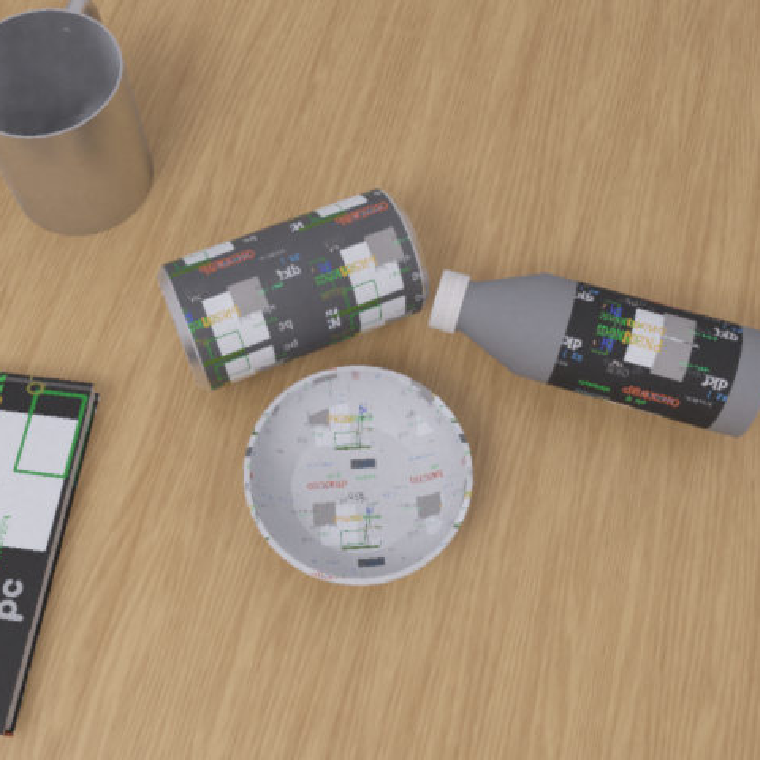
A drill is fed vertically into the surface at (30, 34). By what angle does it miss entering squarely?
90°

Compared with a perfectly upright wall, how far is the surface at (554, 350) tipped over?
41°

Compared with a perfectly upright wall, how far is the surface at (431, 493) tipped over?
51°

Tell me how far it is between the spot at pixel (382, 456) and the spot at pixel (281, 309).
0.09 meters

